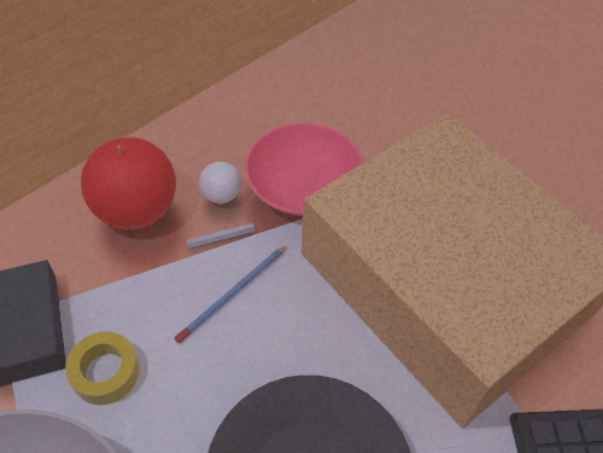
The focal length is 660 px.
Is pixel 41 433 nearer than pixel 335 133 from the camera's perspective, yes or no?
Yes

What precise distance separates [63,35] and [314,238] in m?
1.900

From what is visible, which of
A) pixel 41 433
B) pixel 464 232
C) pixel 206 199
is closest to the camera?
pixel 41 433

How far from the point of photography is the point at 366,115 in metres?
0.709

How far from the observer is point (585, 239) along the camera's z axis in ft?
1.701

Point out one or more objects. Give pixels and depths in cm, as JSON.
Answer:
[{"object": "pencil", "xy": [228, 295], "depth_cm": 56.7}, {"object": "bowl", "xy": [298, 163], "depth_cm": 66.0}, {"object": "box", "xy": [18, 324], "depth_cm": 52.2}]

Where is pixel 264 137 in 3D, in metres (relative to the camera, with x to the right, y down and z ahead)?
(-0.036, -0.087, 0.646)

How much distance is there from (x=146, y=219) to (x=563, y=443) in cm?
37.9

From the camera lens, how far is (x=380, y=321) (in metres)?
0.534

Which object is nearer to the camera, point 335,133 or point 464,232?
point 464,232

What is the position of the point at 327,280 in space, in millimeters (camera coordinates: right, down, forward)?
(23, 48, 582)

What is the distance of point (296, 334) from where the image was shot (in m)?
0.555

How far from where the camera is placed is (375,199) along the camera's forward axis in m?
0.536

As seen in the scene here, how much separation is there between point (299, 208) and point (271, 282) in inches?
3.21

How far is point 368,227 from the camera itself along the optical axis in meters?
0.520

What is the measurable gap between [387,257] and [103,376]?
244 mm

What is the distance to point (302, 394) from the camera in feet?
1.673

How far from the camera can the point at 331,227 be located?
521 mm
